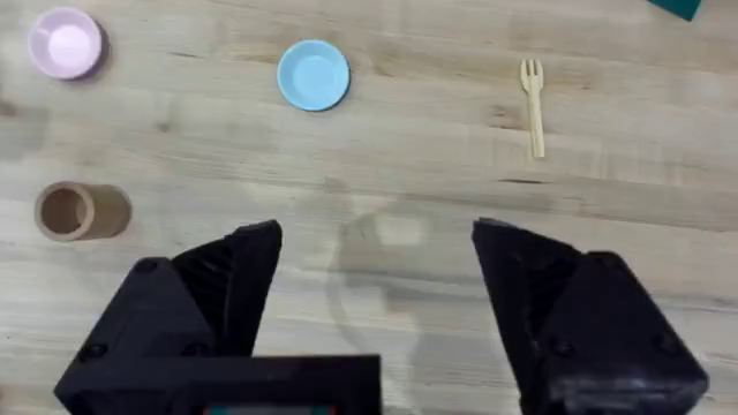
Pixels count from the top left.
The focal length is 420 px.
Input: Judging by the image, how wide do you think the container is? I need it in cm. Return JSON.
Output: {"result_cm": 5.4}
